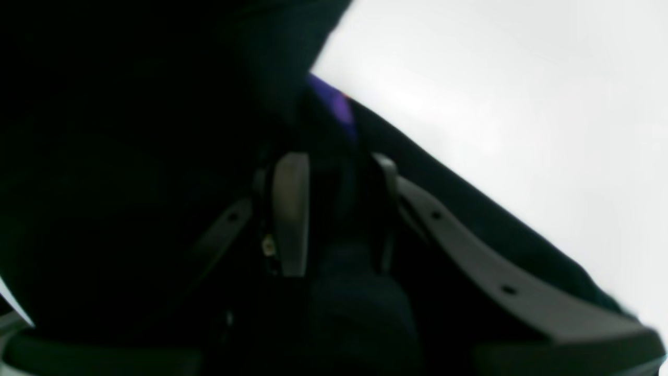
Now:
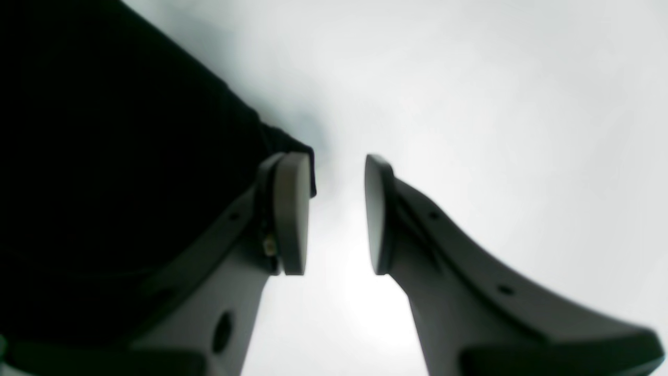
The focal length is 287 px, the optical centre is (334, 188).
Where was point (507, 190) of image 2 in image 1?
[625, 168]
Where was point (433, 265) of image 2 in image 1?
on the gripper
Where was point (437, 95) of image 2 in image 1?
[539, 40]
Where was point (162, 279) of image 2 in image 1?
on the gripper
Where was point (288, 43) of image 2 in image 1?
out of view
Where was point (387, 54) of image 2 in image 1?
out of view
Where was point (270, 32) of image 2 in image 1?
out of view
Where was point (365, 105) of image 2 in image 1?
[441, 58]
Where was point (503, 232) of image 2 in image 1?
[615, 221]
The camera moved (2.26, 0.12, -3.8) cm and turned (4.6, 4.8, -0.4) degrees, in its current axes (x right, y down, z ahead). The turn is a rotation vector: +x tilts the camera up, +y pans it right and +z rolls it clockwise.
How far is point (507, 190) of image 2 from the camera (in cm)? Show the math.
Match in image 1: (625, 168)
Lens distortion: small
Without the rotation = (625, 168) rotated by (-4.6, -4.8, 0.4) degrees = (580, 194)
Disparity in x = 580 − 507 = 73 px
Pixels from centre = 580 − 334 = 246 px
Depth = (focal length × move right − pixels from centre × move ahead) ÷ disparity = (287 × 2.26 − 246 × (-3.8)) ÷ 73 = (648.62 − (-934.8)) ÷ 73 = 1583.42 ÷ 73 = 21.7 cm
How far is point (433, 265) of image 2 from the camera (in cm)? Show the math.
Match in image 1: it moves with the camera, so can't triangulate
Depth ≈ 7.1 cm
